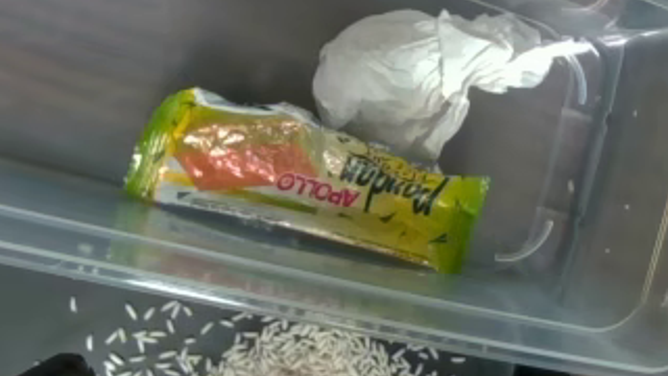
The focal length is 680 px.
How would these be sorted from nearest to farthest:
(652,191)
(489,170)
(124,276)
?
(124,276)
(652,191)
(489,170)

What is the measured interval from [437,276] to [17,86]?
183 millimetres

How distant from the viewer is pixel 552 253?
304 millimetres

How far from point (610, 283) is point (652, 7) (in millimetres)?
108

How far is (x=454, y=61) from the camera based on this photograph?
0.847 feet

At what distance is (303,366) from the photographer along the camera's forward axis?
298 millimetres

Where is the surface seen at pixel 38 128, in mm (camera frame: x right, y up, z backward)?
(-114, 24, -274)

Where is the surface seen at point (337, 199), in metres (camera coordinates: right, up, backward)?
(0.002, -0.004, -0.269)

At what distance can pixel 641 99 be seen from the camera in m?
0.27

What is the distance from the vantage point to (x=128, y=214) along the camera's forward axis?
0.850 ft

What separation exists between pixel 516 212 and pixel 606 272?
1.93 inches

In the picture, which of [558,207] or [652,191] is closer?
[652,191]

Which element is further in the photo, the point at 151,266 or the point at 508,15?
the point at 508,15

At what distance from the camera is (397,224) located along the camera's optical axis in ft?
0.90

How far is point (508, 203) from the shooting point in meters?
0.30

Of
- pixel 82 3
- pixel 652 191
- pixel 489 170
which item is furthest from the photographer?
pixel 489 170

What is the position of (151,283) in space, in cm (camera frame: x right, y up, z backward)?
(-4.8, -2.5, -18.8)

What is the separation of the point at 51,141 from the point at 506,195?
19.1 cm

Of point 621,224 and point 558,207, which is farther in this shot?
point 558,207

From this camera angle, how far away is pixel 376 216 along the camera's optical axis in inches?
10.74

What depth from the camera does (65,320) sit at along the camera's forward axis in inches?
11.17

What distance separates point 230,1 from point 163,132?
0.06 m

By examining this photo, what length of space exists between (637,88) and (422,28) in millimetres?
99
